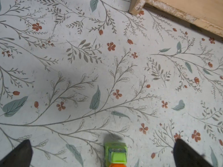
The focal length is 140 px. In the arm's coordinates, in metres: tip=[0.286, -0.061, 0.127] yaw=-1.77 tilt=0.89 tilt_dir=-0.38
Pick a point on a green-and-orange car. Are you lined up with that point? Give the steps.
Green-and-orange car: at (116, 165)
Where the gripper would land, going straight down: (83, 140)
Gap right in the image ≈ 0.037 m
Gap up in the image ≈ -0.025 m
Image right, in the arm's axes = (cos(yaw), sin(yaw)) = (cos(-1.77), sin(-1.77)) = (-0.198, -0.980)
Image up, in the arm's axes = (-sin(yaw), cos(yaw)) = (0.980, -0.198)
Move = gap right × image right + gap up × image up = 0.037 × (-0.198, -0.980) + (-0.025) × (0.980, -0.198) = (-0.032, -0.031) m
Target = tip + move = (0.286, -0.061) + (-0.032, -0.031) = (0.254, -0.092) m
Length of the move = √((-0.032)² + (-0.031)²) = 0.045 m
Lined up (within 0.02 m)? 0.045 ≥ 0.02, so no
